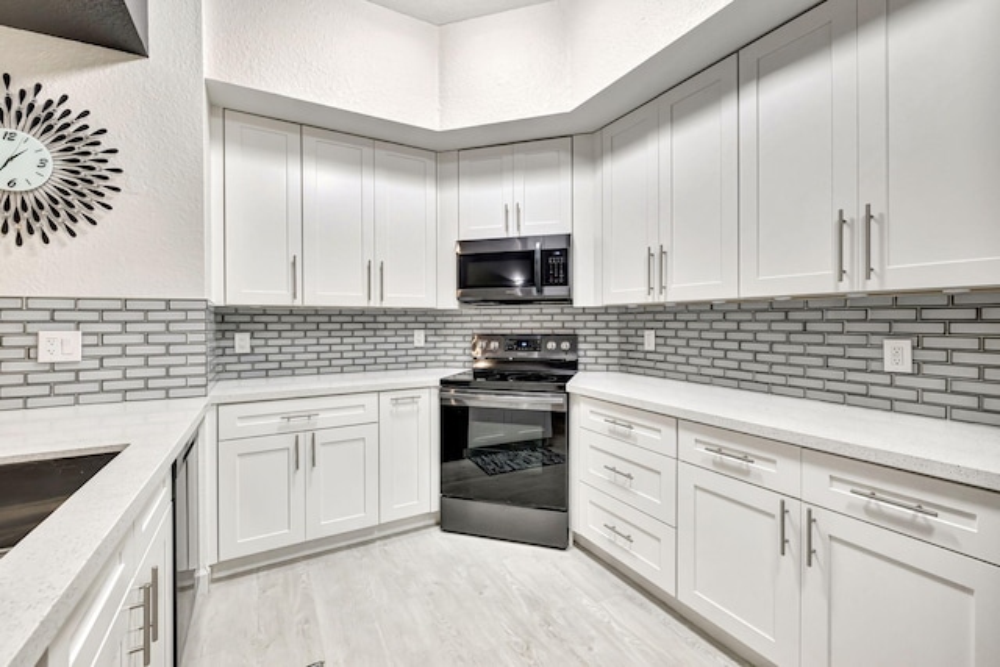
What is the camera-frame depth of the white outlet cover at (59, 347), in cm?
176.0
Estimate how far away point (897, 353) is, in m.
1.62
